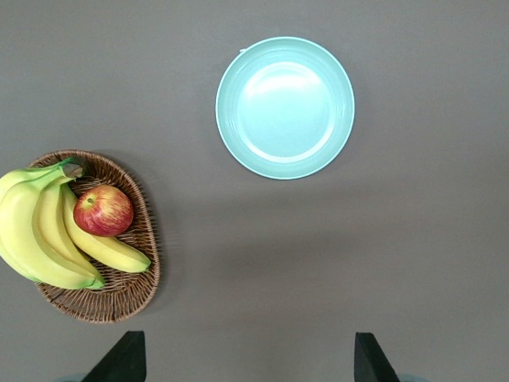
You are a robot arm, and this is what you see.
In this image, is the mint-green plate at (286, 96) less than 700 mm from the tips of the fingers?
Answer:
Yep.
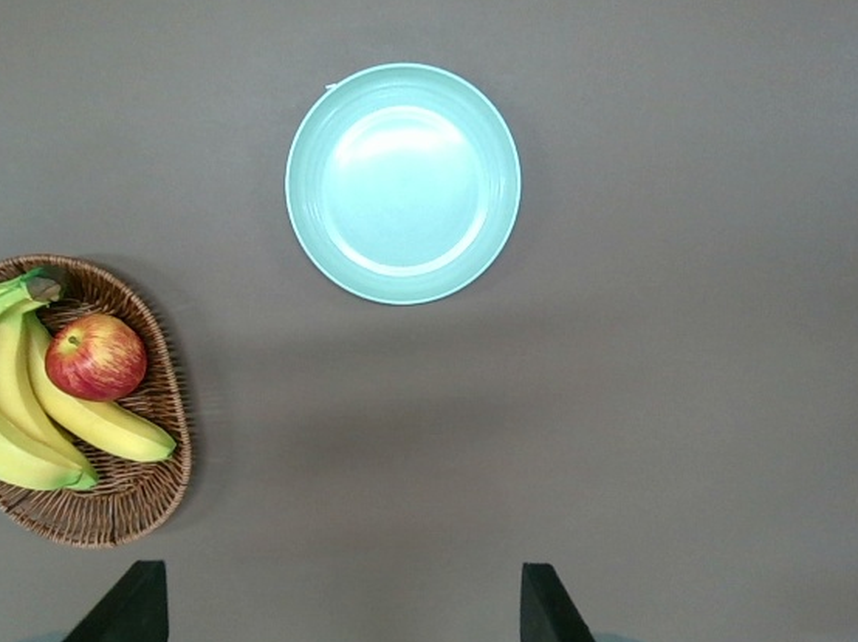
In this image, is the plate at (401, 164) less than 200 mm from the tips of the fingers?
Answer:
Nope.
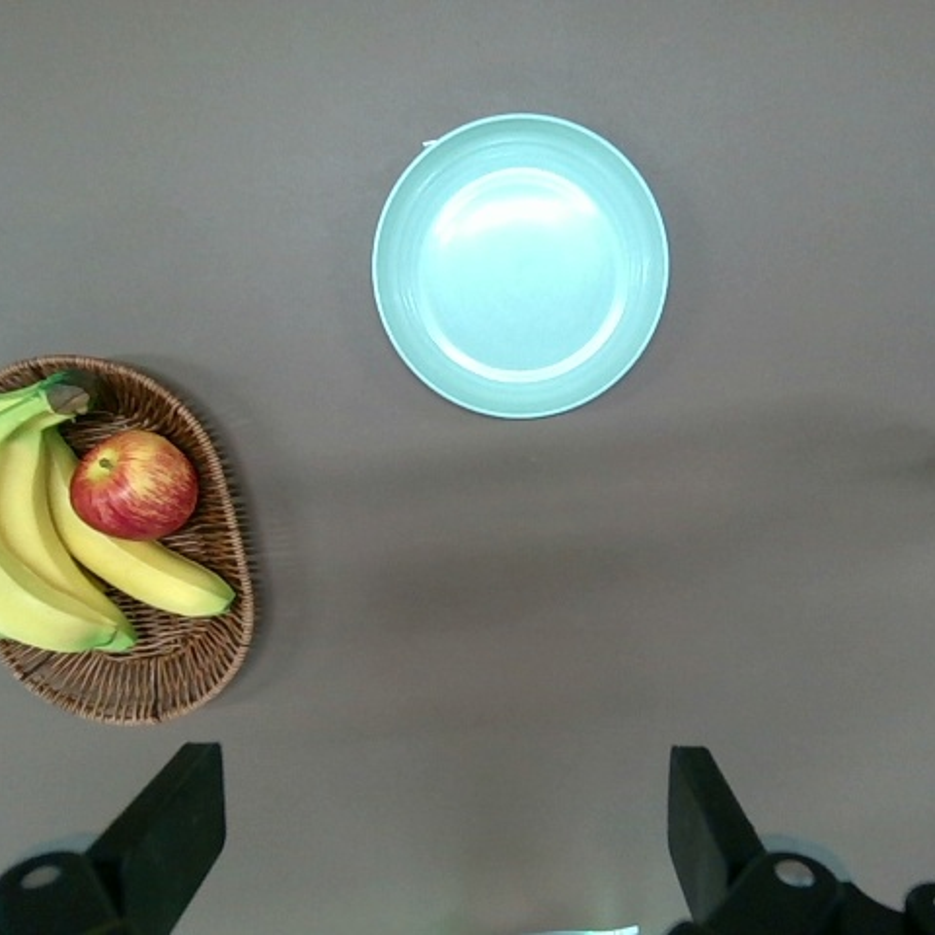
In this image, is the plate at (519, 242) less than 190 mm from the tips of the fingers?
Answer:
Nope.
